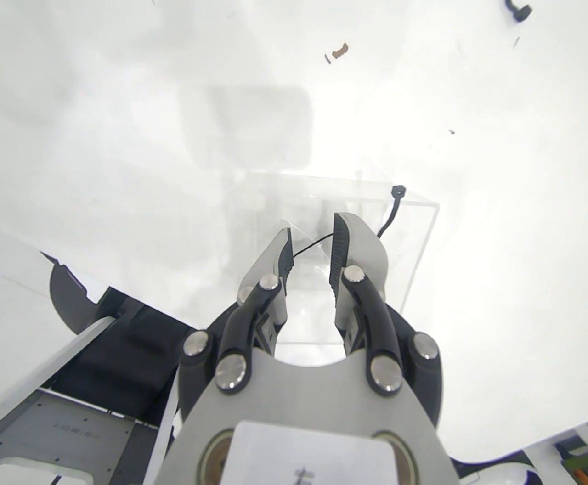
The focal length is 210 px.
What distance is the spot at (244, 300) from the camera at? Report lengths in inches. That's 3.1 inches.
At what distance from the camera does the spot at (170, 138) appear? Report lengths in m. Somewhere near 0.114 metres.
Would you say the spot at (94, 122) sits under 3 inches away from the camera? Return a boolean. false
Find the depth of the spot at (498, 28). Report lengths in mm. The depth is 101 millimetres.
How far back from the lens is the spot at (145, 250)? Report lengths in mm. Around 140 millimetres.
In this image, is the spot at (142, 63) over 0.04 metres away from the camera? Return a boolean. true
